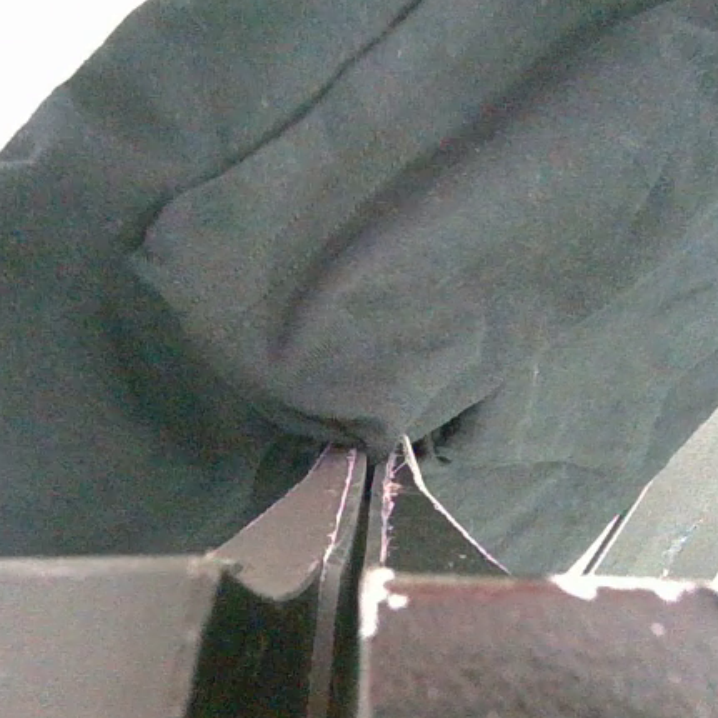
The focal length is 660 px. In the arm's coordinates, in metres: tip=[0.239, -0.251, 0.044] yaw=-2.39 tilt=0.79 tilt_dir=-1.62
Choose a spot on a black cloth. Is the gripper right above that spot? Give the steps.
Black cloth: at (502, 212)
Spot straight below the gripper: (332, 417)
Gap right in the picture ≈ 0.029 m
Gap up in the picture ≈ 0.051 m
Picture right, in the arm's axes = (cos(yaw), sin(yaw)) = (cos(-2.39), sin(-2.39)) = (-0.731, -0.683)
Picture up, in the arm's axes = (-sin(yaw), cos(yaw)) = (0.683, -0.731)
Move = gap right * picture right + gap up * picture up = 0.029 * (-0.731, -0.683) + 0.051 * (0.683, -0.731) = (0.014, -0.057) m
New position = tip + move = (0.239, -0.251) + (0.014, -0.057) = (0.253, -0.308) m
Distance to move = sqrt(0.014^2 + (-0.057)^2) = 0.059 m
Lined up (within 0.02 m)? 0.059 >= 0.02, so no
